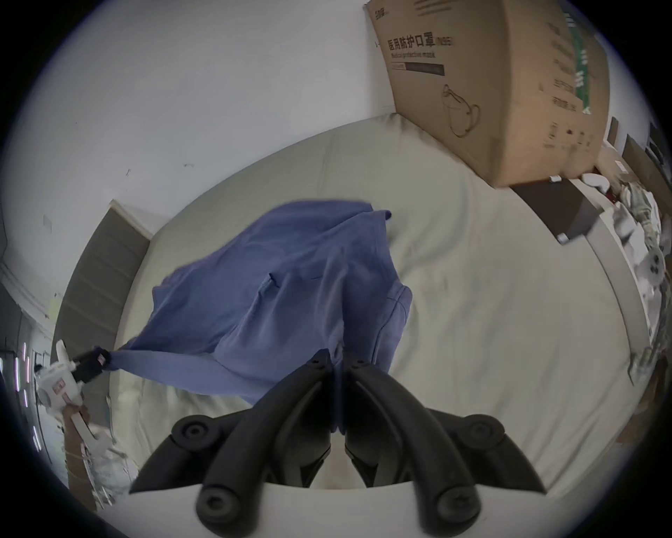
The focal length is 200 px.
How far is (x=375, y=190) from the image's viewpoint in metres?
0.380

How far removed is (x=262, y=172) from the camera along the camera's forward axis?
62.8 cm

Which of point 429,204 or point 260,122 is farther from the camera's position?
point 260,122

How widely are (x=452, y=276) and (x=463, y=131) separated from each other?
0.353m

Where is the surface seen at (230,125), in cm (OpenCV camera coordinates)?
(-42.4, -58.0, 58.8)

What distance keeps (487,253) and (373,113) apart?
2.430ft

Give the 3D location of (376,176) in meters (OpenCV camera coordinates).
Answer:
(0.089, -0.206, 0.406)

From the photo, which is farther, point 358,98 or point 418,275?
point 358,98

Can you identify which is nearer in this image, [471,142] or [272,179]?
[471,142]

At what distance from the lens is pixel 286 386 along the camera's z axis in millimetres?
69

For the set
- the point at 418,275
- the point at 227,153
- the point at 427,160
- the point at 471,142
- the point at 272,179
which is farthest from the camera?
the point at 227,153

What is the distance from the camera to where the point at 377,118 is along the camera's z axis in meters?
0.618

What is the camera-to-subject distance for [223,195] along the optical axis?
2.146 feet

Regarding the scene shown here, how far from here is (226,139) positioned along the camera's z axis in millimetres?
632

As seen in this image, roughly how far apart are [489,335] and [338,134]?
72.7 cm

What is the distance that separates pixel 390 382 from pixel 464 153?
0.510 meters

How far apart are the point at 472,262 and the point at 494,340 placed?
114mm

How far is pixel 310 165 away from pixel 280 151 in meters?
0.285

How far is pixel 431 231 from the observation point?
29.1cm

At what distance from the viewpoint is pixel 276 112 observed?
0.594 metres

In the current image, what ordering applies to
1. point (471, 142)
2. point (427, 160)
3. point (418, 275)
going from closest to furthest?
1. point (418, 275)
2. point (471, 142)
3. point (427, 160)

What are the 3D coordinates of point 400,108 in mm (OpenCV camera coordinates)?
(250, -618, 575)

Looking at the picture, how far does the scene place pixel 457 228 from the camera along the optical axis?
0.912 ft
